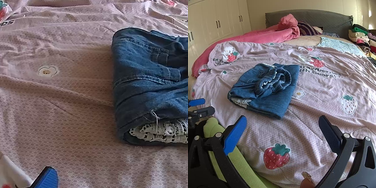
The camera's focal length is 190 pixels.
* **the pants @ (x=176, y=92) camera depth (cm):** 17.5
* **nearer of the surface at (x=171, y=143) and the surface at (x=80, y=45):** surface at (x=171, y=143)
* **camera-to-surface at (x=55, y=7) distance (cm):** 45.2
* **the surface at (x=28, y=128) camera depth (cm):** 20.8
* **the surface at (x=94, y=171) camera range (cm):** 17.9
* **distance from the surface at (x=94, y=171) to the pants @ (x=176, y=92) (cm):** 11.3
